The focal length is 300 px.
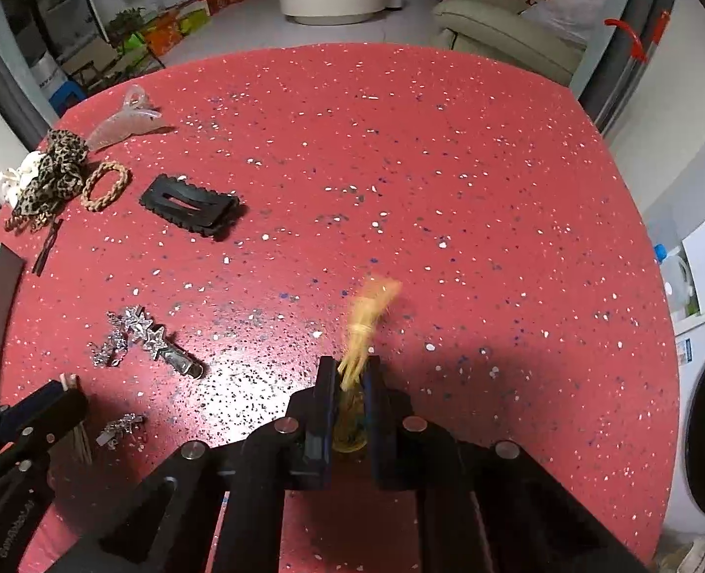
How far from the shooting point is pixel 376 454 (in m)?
0.071

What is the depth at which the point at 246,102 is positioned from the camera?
211 millimetres

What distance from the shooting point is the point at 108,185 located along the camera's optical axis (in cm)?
18.0

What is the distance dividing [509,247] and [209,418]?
178 millimetres

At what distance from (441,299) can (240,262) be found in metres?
0.103

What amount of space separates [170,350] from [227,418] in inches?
1.67

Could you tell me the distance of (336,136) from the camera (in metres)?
0.188

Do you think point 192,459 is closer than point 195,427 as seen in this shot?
Yes

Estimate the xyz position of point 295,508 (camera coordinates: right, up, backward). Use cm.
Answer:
(-2.4, -9.6, -10.4)

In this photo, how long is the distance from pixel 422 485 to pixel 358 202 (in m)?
0.141

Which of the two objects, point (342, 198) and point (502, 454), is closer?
point (502, 454)

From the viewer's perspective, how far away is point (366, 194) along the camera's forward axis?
6.59 inches

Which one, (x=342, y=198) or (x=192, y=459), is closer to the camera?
(x=192, y=459)

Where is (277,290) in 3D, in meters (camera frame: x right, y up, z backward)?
(-0.036, -0.002, -0.144)

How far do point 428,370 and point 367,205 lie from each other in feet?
0.304

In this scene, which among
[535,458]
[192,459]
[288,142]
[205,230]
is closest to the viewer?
[192,459]

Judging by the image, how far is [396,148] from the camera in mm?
183

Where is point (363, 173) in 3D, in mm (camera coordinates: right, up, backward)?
(7, 68, -174)

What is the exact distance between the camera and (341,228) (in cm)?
15.8

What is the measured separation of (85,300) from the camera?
0.462 feet

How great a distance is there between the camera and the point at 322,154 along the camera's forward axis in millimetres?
181

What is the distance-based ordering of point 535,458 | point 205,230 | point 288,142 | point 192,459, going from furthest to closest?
point 288,142 → point 205,230 → point 535,458 → point 192,459

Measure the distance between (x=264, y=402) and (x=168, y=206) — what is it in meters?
0.132
